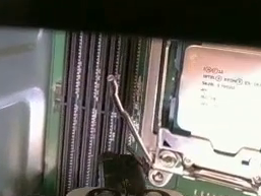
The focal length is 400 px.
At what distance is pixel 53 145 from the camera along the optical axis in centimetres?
21.5

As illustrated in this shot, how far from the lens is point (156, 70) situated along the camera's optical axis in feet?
0.605

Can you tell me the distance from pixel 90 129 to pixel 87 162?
0.017 m

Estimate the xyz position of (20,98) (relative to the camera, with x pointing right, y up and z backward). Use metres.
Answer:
(-0.054, -0.001, -0.195)

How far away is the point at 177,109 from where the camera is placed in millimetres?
183

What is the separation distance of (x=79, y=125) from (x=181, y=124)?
53 mm

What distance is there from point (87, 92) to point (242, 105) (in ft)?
0.239

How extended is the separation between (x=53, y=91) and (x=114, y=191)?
0.095 metres

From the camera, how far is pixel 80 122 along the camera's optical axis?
0.206 meters

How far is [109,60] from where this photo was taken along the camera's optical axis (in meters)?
0.192

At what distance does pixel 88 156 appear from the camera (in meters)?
0.209

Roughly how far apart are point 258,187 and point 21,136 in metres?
0.114

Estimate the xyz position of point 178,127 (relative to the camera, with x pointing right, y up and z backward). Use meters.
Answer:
(0.021, -0.013, -0.184)

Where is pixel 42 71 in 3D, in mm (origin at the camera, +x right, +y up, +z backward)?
(-45, 13, -203)

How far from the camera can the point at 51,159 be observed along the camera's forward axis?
0.713ft

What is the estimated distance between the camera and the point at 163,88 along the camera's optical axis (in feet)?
0.607

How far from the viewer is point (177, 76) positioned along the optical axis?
0.180 metres
